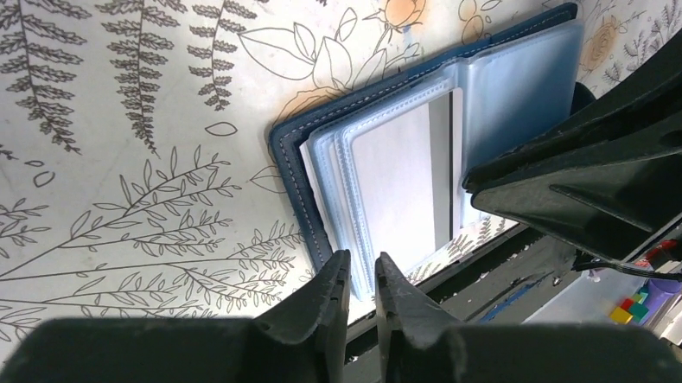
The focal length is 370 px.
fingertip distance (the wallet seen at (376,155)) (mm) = 41
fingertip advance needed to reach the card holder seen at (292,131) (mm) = 19
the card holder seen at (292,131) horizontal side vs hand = left
